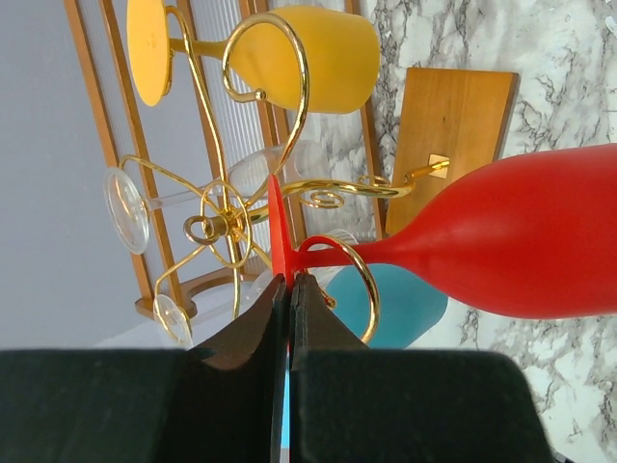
Query: How far into the scene is the point at column 166, row 307, counting from the camera?
(A) 43.1cm (B) 64.0cm (C) 95.1cm (D) 29.0cm
Result: (D)
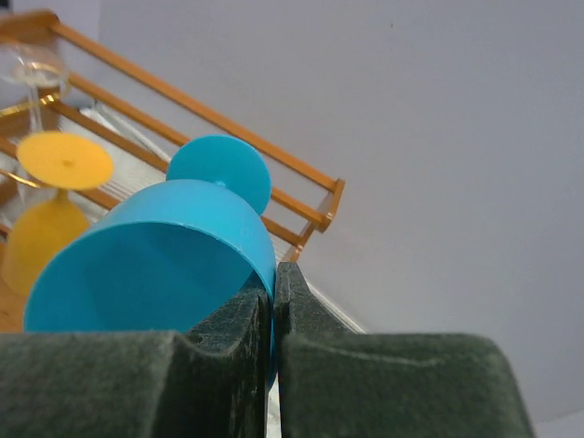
Query: How far into the scene is the point at column 558, row 262, counting from the camera?
(A) 92.0cm (B) 53.3cm (C) 30.9cm (D) 17.9cm
Result: (B)
